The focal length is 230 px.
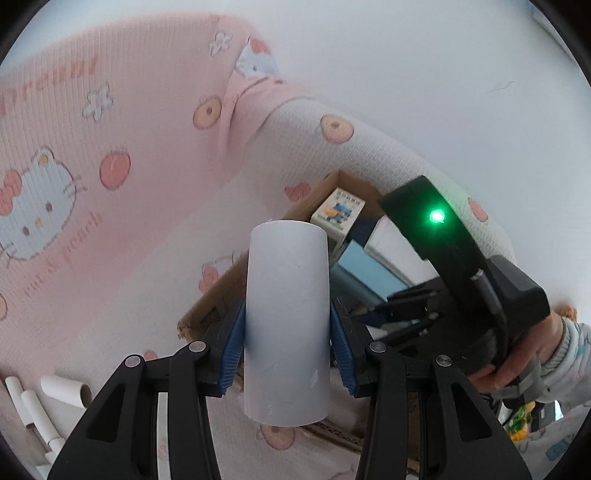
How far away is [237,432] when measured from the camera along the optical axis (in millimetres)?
243

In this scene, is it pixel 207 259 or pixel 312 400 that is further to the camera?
pixel 207 259

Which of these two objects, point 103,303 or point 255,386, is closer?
point 255,386

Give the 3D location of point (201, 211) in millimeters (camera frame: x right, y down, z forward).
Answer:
(-198, -76, 466)

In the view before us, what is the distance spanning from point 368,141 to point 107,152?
43.8 centimetres

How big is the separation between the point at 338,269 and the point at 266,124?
0.287 m

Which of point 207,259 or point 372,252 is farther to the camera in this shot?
point 207,259

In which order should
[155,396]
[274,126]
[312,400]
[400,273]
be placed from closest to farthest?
[155,396], [312,400], [400,273], [274,126]

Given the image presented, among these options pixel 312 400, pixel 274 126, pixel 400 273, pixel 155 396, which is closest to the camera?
pixel 155 396

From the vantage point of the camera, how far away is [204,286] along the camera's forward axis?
1.224 feet

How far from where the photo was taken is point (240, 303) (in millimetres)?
111

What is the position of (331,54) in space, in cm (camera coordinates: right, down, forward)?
(7.9, -38.3, 32.6)

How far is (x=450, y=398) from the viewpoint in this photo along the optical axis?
1.82 inches

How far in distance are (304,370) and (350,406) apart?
0.279 meters

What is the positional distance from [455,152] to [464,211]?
0.143 meters

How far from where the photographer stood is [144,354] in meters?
0.275

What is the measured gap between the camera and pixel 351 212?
303 mm

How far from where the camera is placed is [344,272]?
0.276m

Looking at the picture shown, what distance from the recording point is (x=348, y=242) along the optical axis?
30.5cm

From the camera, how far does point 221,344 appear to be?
8.0 cm

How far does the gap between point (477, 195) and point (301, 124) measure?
388 mm

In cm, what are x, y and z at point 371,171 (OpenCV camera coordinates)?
(12.4, -11.6, 32.4)

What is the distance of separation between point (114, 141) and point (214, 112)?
220mm
